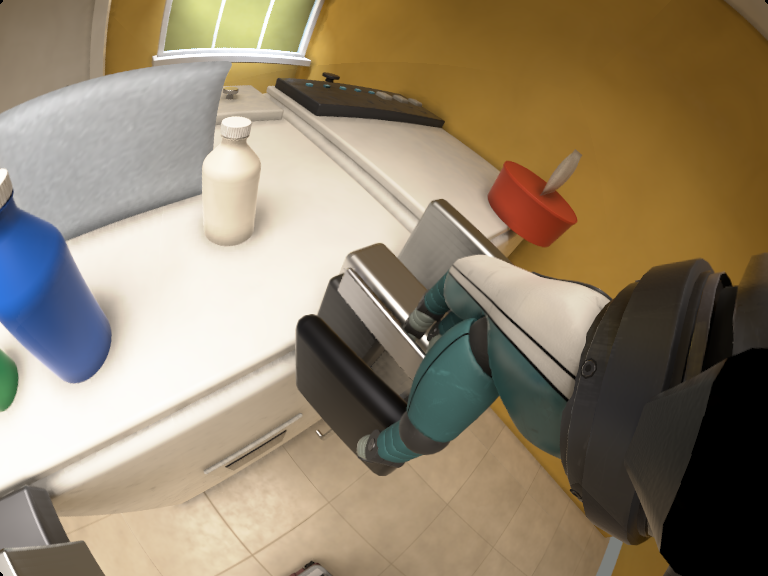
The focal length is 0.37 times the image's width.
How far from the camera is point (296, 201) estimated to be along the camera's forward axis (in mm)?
523

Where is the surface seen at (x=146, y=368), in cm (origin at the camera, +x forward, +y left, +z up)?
(24.4, 27.4, -9.3)

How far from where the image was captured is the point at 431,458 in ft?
4.466

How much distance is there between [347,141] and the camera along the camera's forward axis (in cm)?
74.5

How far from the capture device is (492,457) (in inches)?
58.07

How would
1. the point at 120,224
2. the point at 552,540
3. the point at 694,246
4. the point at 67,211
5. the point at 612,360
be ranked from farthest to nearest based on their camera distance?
the point at 552,540 > the point at 694,246 > the point at 120,224 > the point at 67,211 > the point at 612,360

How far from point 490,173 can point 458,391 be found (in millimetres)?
1209

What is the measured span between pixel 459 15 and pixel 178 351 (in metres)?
1.690

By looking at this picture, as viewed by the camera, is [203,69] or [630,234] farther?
[630,234]

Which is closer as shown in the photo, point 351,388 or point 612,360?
point 612,360

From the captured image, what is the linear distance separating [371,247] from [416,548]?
1503mm

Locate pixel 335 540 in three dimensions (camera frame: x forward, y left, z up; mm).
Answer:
(930, 218, -1136)

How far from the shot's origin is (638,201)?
2.601 feet

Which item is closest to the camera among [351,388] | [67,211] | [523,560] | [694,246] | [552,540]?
[351,388]

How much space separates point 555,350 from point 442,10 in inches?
68.16

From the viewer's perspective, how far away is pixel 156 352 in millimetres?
260

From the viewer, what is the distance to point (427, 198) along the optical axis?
2.260ft

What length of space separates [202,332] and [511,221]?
2.634 ft

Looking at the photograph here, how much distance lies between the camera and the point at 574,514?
1.320 metres

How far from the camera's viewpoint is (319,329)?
0.611 ft

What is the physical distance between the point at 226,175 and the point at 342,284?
0.898 ft

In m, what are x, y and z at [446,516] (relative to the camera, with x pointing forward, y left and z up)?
(1.158, -0.330, -1.206)

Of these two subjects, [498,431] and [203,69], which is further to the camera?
[498,431]
